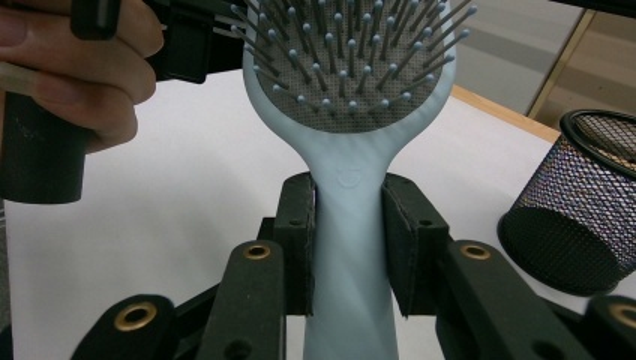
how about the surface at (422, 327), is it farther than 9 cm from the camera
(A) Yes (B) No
A
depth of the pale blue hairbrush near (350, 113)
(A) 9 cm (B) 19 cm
A
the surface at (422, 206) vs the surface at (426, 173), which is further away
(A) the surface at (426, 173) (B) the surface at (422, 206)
A
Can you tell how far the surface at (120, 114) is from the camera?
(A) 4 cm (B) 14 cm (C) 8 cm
B
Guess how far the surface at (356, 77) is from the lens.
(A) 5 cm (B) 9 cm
B
